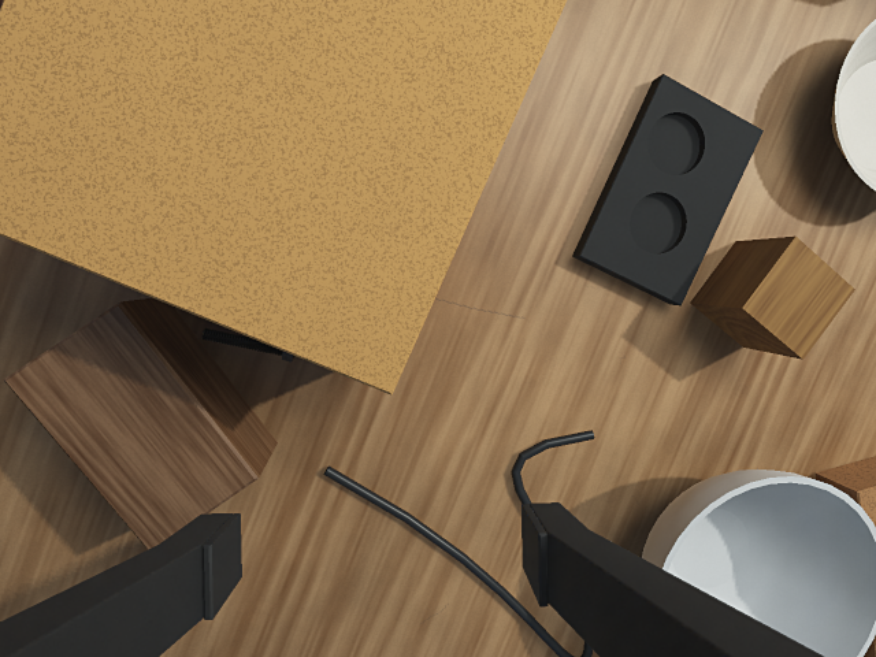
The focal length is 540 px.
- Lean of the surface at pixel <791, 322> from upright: 90°
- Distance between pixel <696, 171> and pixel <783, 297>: 7.4 cm
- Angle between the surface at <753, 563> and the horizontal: 10°
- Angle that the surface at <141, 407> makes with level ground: 0°
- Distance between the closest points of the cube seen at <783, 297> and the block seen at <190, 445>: 22.7 cm
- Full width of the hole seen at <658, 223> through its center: 3.1 cm
